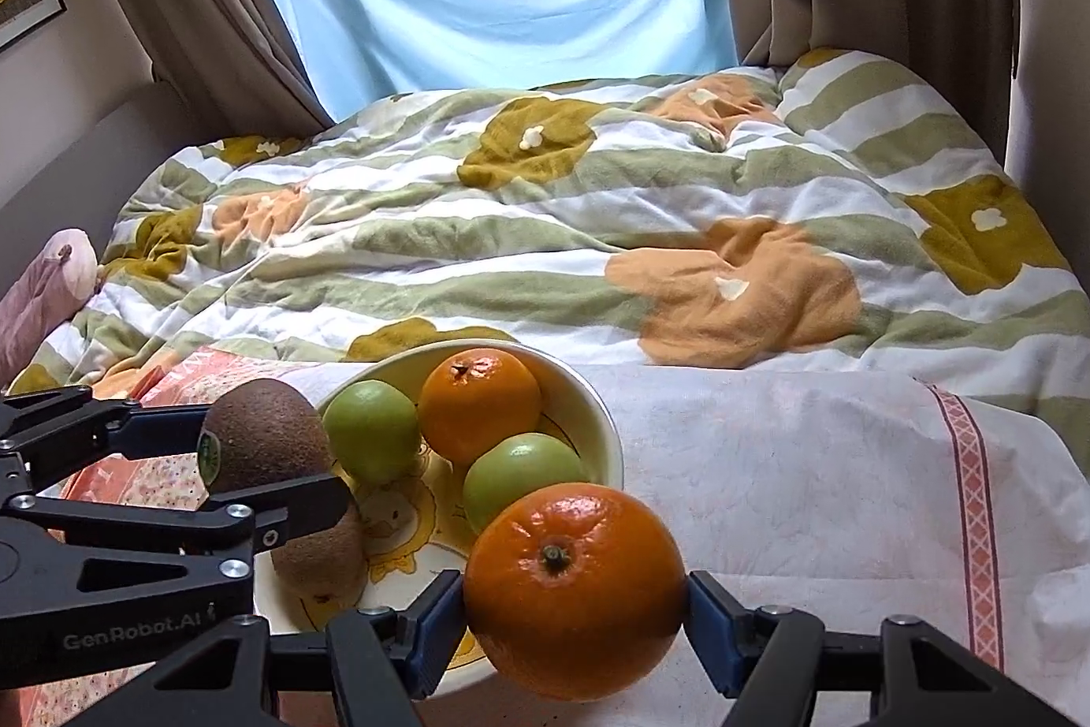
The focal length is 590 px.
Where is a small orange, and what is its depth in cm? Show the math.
Position in the image: (481, 397)
Endpoints: (421, 431), (531, 372)
Size in pixels = √((531 - 421)² + (431 - 372)²) = 125 px
Real size ≈ 6.2 cm
Distance from the camera = focal length · real size / size in pixels = 590 · 6.2 / 125 = 29.3 cm
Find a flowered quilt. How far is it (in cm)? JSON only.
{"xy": [809, 216], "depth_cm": 63.0}
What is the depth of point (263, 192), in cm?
104.6
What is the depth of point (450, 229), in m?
0.794
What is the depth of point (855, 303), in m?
0.553
